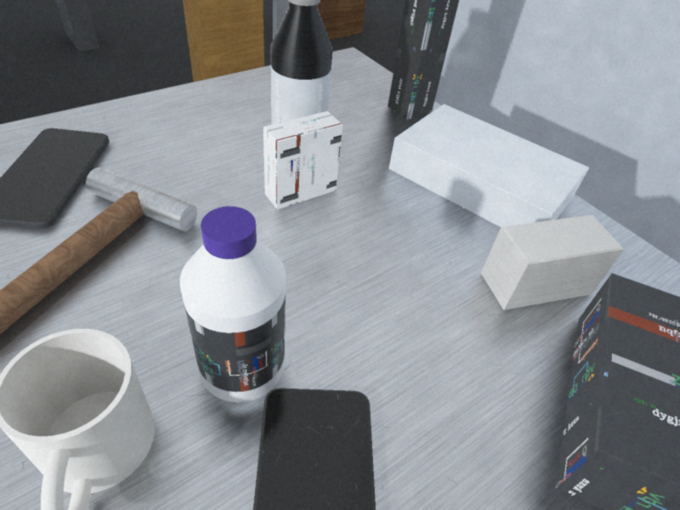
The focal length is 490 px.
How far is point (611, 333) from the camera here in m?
0.347

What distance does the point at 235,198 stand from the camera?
508mm

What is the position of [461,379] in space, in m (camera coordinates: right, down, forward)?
(0.095, 0.097, 0.383)

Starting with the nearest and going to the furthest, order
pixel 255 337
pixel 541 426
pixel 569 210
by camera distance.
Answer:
pixel 255 337, pixel 541 426, pixel 569 210

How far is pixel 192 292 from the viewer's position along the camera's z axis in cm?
28.5

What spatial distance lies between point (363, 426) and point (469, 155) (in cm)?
31.7

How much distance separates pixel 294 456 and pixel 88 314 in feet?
0.669

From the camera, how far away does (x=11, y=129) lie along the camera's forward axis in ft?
1.828

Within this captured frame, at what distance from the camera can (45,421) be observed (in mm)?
317

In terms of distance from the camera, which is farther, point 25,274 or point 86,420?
point 25,274

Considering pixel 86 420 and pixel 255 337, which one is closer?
pixel 255 337

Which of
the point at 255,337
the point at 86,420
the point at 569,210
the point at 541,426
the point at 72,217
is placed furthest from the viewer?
the point at 569,210

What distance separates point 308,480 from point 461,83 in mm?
781

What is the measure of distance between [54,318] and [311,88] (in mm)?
302

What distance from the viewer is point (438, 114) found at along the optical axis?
1.907 feet

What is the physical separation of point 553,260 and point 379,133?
0.980 ft

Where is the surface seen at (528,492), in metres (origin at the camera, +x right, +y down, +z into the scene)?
(0.125, 0.158, 0.327)

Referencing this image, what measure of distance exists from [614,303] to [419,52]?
1.220ft

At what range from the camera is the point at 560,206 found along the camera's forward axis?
0.488 metres

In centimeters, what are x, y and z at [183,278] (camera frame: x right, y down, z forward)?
(-9.4, 1.4, 29.5)

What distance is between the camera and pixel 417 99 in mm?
637

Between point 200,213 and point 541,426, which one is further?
point 200,213

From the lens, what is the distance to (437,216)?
0.517m
